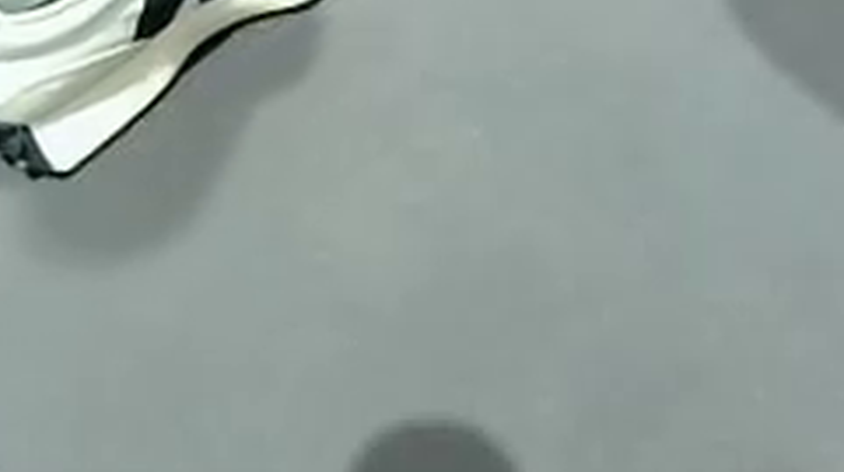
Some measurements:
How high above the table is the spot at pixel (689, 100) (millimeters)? 0 millimetres.
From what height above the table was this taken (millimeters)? 305 millimetres.
